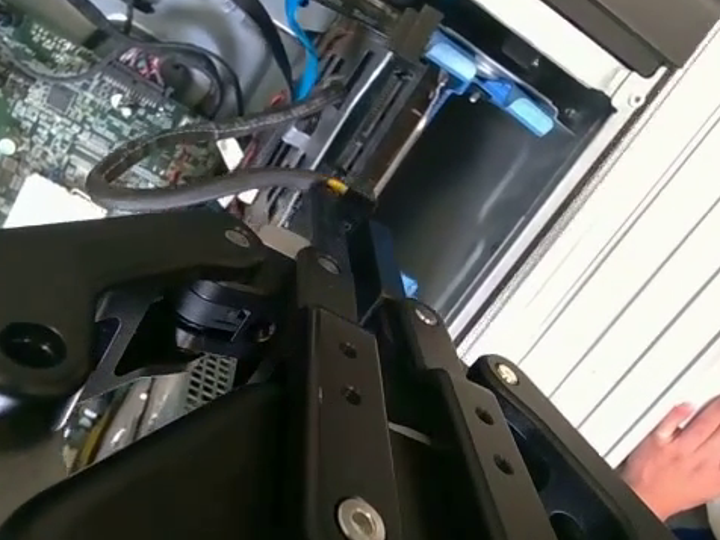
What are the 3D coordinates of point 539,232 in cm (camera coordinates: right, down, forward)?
(6.0, -1.3, 20.5)

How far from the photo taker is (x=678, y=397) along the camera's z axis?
1.535 ft

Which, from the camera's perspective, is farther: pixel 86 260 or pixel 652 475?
pixel 652 475

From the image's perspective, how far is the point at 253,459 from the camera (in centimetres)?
7.7

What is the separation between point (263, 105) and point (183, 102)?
43 mm

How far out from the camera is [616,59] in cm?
18.2

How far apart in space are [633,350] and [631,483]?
0.280m

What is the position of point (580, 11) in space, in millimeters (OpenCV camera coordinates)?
(63, -74, 173)

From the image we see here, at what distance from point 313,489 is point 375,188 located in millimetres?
151

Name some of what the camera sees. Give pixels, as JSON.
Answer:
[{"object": "disk wire", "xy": [203, 186]}]

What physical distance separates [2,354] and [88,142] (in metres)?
0.277

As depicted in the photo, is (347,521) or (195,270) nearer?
(347,521)

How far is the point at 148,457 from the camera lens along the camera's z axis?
0.226 ft

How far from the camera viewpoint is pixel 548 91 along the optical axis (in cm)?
19.7

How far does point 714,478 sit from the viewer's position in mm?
616

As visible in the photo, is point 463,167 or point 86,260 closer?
point 86,260

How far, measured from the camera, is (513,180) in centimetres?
22.8

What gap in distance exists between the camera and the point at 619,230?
1.313 ft
